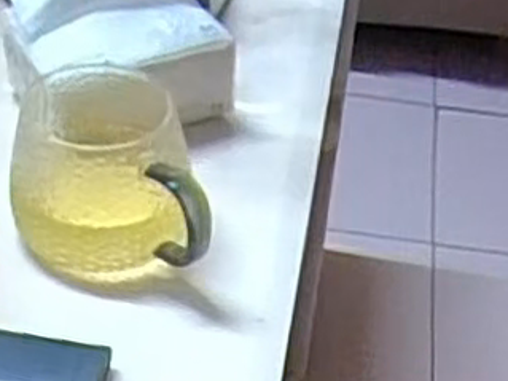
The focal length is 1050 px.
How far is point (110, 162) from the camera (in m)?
0.536
